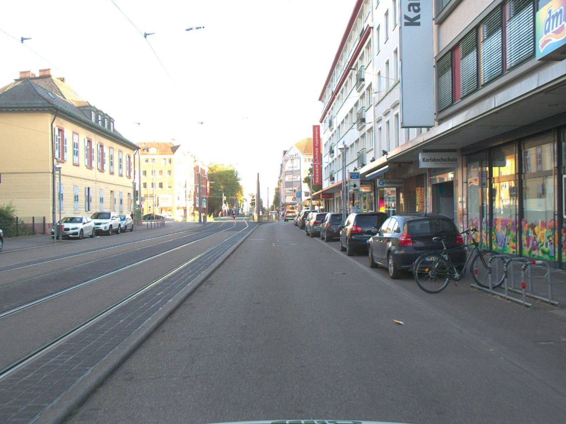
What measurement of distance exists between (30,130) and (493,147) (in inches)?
1399

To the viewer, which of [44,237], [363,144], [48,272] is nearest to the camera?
[48,272]

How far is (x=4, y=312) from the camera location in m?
8.63

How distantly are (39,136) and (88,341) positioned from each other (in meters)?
39.6

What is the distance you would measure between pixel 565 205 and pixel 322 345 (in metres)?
8.92

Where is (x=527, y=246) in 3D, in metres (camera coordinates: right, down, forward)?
(6.45, 0.87, 15.03)

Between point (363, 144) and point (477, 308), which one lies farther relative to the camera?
point (363, 144)

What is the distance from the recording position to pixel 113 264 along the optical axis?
16.5m

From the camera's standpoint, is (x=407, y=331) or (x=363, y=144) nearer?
(x=407, y=331)

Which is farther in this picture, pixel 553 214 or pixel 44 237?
pixel 44 237

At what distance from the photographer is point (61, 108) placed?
43400 millimetres

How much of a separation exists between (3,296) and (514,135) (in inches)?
503

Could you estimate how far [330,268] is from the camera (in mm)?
16070

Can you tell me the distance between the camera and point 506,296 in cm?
991

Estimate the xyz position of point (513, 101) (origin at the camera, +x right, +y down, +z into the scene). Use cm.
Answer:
(476, -218, 1173)

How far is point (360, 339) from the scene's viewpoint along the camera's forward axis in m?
7.00

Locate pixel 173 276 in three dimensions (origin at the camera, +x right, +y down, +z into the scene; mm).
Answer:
(-2521, 1422, 13193)

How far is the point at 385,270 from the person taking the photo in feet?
49.9

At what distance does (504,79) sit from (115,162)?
4965cm

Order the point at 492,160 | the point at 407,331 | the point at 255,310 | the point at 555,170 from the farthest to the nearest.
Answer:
the point at 492,160
the point at 555,170
the point at 255,310
the point at 407,331

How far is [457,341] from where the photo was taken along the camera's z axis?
695cm

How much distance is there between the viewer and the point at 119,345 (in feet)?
20.8

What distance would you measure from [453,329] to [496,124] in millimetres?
8002
